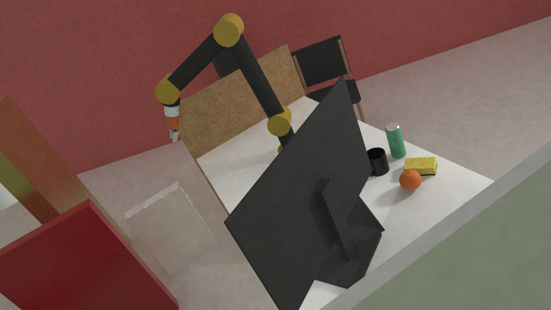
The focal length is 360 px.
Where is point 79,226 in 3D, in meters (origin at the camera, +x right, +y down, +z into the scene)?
(-1.022, 0.371, 1.895)

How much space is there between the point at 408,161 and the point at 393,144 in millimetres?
85

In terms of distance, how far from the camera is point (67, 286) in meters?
1.99

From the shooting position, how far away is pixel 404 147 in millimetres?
1335

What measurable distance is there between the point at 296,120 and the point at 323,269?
1.00 metres

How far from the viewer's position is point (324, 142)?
96.9 cm

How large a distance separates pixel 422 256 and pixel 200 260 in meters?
2.48

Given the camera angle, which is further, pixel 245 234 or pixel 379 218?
pixel 379 218

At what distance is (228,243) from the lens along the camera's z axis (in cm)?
268.0

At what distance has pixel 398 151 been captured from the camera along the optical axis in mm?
1330

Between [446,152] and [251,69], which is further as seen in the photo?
[446,152]

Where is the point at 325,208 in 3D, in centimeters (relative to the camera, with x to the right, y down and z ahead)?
(13.1, 14.1, 95.1)

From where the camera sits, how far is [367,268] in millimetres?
1016

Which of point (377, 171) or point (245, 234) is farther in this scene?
point (377, 171)

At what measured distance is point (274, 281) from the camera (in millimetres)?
818

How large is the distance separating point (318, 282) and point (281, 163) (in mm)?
427

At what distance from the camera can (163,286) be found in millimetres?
2297
